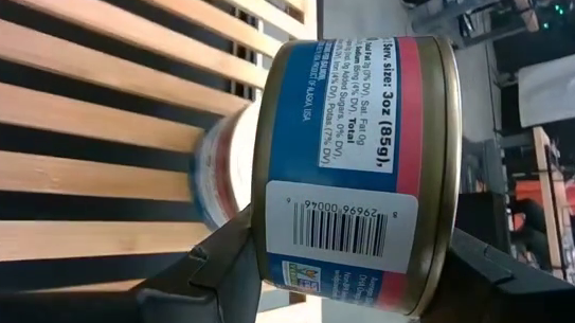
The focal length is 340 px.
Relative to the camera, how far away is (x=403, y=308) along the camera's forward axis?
0.085 metres

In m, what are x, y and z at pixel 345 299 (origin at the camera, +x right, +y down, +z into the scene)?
(0.015, 0.036, 0.090)

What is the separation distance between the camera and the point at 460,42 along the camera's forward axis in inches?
137.53

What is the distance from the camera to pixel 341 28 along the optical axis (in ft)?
7.401

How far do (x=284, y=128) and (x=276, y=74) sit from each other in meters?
0.015

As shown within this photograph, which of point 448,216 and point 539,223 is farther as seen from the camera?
point 539,223

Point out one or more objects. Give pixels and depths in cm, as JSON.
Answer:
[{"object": "blue-and-red tin", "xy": [354, 175], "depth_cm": 7.5}]

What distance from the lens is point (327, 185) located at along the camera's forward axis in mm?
77

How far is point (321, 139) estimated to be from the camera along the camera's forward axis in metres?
0.077

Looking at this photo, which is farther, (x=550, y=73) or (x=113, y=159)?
(x=550, y=73)

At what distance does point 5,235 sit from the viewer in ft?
0.445

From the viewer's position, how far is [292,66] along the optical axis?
0.085m

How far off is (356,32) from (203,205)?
2.442 meters

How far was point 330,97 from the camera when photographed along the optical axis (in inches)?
3.11

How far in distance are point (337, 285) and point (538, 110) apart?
18.171 feet

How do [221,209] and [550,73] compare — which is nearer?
[221,209]

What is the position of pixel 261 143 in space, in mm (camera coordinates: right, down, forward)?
(-6, -4, 82)

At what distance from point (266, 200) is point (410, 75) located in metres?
0.044
